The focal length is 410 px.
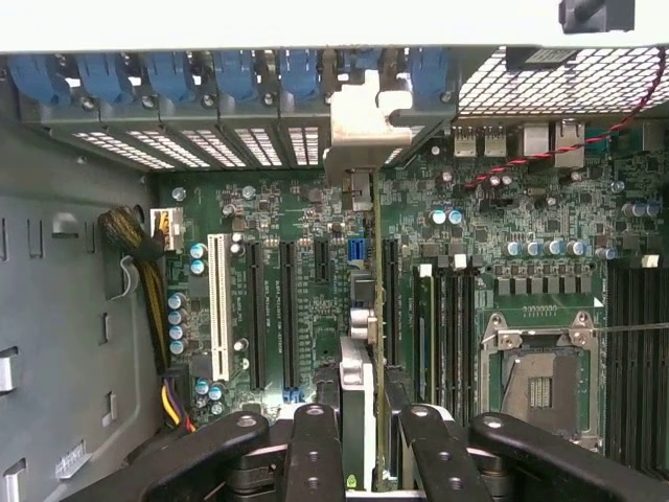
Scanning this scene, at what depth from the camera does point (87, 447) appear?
175 mm

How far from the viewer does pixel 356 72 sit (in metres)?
0.140

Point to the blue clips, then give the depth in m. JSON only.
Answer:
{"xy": [172, 72], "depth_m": 0.125}

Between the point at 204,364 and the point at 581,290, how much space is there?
9.23 inches

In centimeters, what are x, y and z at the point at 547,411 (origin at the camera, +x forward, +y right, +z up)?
(25.8, 13.5, -9.8)

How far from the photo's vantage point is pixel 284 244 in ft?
0.785

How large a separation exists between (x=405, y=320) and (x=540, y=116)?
137mm

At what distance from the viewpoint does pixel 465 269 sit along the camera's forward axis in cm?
24.3

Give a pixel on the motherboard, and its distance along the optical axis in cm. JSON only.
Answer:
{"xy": [315, 214], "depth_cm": 25.0}

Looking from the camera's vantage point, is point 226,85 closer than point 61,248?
Yes

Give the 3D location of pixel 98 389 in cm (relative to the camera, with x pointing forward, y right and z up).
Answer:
(18.6, -10.7, -6.1)

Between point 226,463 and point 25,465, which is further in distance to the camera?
point 25,465

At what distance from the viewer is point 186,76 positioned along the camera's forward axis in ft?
0.419

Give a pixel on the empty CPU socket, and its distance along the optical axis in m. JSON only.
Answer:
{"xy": [538, 383], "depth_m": 0.257}

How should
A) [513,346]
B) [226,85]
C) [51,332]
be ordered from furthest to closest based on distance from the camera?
1. [513,346]
2. [51,332]
3. [226,85]

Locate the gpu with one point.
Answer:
(361, 323)

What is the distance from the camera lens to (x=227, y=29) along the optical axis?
3.87 inches

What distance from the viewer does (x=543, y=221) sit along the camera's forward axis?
0.254m

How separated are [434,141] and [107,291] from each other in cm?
19.5

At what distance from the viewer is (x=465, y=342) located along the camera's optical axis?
0.833ft

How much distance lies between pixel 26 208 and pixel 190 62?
0.253ft
